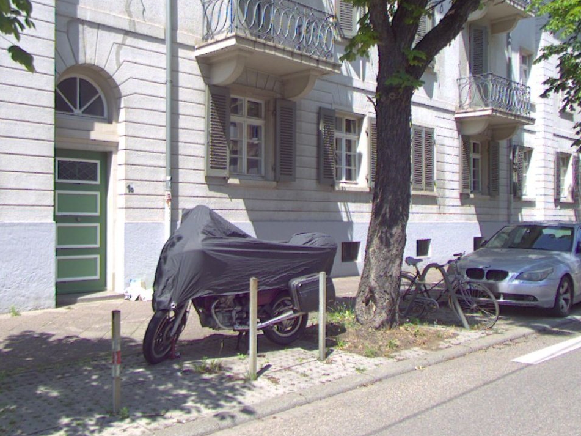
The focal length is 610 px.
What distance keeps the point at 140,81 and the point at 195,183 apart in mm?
2071

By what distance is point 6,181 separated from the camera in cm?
813

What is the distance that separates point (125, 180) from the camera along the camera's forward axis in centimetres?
995

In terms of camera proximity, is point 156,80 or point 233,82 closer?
point 156,80

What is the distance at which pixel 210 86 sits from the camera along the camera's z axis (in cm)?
1124

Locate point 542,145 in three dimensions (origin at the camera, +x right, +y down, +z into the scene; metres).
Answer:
(8.77, -2.46, 22.85)

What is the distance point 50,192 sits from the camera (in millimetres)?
8647

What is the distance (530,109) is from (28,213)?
18.7 m

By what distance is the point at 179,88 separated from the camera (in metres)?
10.8

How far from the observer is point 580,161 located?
25.1 metres

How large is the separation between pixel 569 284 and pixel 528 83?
10.9m

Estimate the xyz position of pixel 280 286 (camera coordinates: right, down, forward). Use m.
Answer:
(-0.13, 0.72, 6.71)

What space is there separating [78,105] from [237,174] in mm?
3569

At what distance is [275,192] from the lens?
12.7 metres

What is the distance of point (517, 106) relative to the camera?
21609 mm

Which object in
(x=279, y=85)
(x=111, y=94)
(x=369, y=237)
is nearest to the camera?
(x=369, y=237)

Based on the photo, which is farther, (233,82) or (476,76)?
(476,76)

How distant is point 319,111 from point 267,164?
6.50 feet

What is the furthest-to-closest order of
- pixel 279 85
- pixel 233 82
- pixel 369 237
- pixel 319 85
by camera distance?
pixel 319 85
pixel 279 85
pixel 233 82
pixel 369 237

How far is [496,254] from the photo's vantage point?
1052 cm

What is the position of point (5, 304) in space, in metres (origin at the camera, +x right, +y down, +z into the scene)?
(-4.02, 1.18, 8.11)

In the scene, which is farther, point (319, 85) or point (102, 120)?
point (319, 85)

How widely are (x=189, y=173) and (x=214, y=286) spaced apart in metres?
5.28
